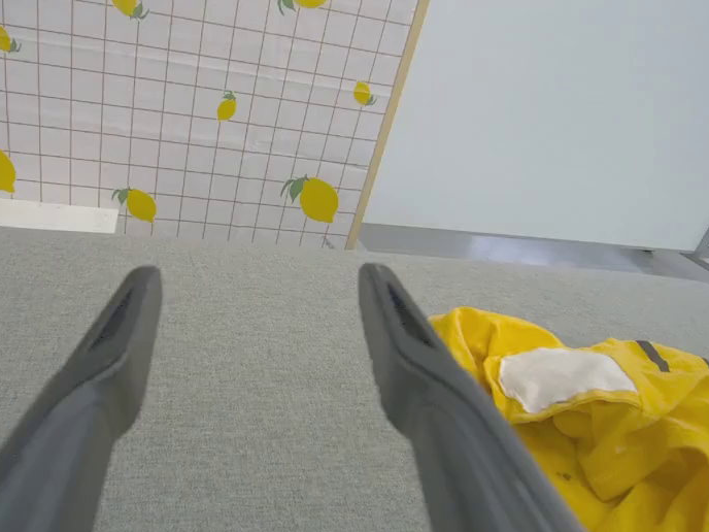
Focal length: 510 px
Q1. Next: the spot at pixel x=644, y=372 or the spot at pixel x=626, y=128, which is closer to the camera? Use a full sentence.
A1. Looking at the spot at pixel x=644, y=372 and the spot at pixel x=626, y=128, the camera sits closer to the spot at pixel x=644, y=372.

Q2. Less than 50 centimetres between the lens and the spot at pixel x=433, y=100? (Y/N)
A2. N

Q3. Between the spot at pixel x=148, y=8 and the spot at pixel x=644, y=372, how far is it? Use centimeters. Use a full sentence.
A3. The distance of the spot at pixel x=644, y=372 from the spot at pixel x=148, y=8 is about 74.9 centimetres.

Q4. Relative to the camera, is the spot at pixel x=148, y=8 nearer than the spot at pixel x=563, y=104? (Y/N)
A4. Y

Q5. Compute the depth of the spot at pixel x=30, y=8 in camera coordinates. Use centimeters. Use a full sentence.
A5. The photo places the spot at pixel x=30, y=8 at a depth of 64.1 centimetres.

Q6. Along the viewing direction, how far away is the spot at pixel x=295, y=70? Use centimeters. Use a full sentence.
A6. In this image, the depth of the spot at pixel x=295, y=70 is roughly 82.8 centimetres.

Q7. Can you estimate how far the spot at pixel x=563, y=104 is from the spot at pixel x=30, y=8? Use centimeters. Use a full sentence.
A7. The segment joining the spot at pixel x=30, y=8 and the spot at pixel x=563, y=104 has a length of 110.2 centimetres.

